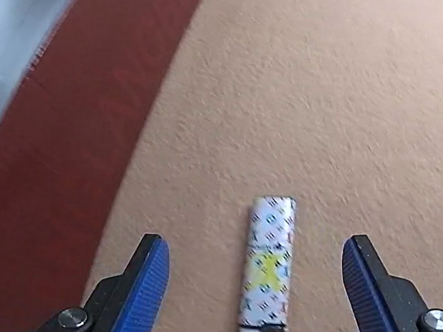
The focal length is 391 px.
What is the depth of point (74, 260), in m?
0.19
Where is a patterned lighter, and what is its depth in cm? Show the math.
Location: (269, 266)
Endpoints: (242, 273), (290, 278)
Span in the image = sqrt((290 - 242)^2 + (278 - 273)^2) = 48 px
True span: about 2.4 cm
Depth = focal length * true span / span in the image = 391 * 2.4 / 48 = 19.6 cm
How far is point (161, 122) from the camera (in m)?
0.24
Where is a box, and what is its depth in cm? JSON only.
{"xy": [101, 83], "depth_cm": 19.2}
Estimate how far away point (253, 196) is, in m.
0.21
